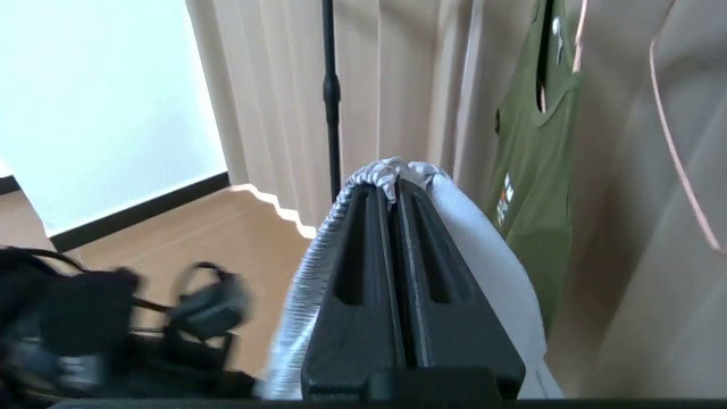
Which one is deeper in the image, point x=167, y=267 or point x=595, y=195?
Ranking point x=595, y=195 and point x=167, y=267 by depth, the farther comes out as point x=167, y=267.
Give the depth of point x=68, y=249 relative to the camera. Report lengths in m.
The estimated depth of point x=68, y=249 from the camera is 1.61 meters.
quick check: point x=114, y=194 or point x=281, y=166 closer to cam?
Comparing point x=114, y=194 with point x=281, y=166, the nearer to the camera is point x=281, y=166.
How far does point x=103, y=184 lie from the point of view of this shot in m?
The camera is separated from point x=103, y=184 by 1.56 meters.
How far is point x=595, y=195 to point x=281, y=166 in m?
Point x=595, y=195 and point x=281, y=166 are 0.93 meters apart.
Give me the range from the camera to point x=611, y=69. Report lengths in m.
The estimated depth of point x=611, y=69 from the camera is 0.52 meters.
